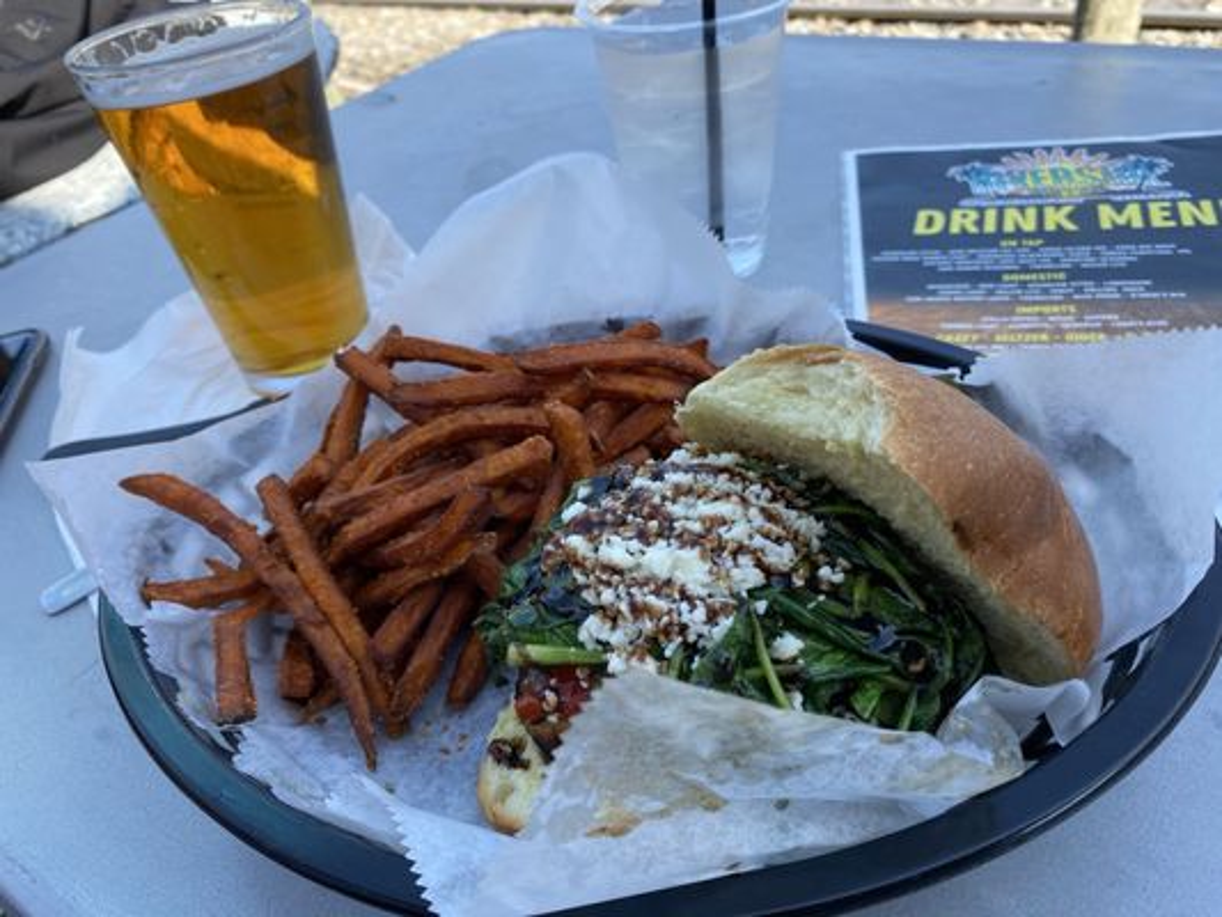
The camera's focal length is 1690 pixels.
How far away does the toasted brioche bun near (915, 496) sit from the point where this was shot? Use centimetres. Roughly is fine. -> 35 cm
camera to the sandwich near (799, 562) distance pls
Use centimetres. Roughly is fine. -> 36 cm
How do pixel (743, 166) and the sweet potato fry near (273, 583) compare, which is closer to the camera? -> the sweet potato fry near (273, 583)
